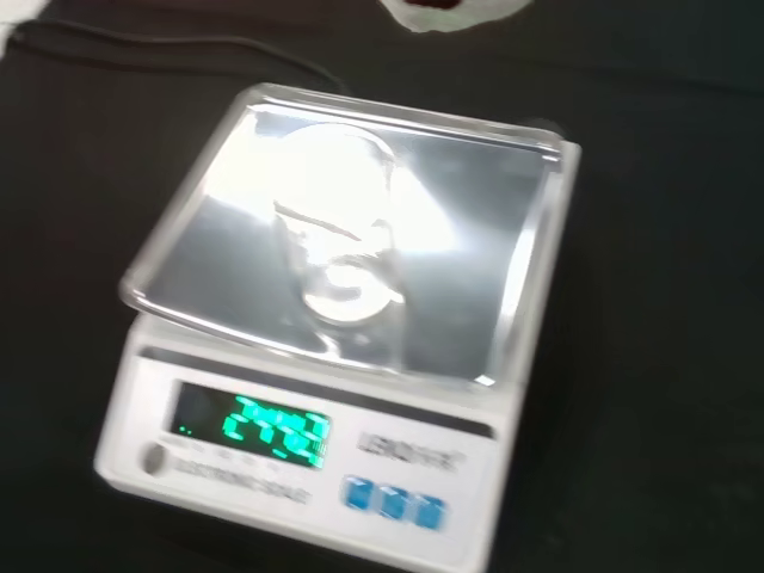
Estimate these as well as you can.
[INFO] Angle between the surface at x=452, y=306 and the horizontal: 4 deg
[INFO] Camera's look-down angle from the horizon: 56 deg
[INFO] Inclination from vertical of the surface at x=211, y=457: 62 deg
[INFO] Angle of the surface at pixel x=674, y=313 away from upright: 90 deg
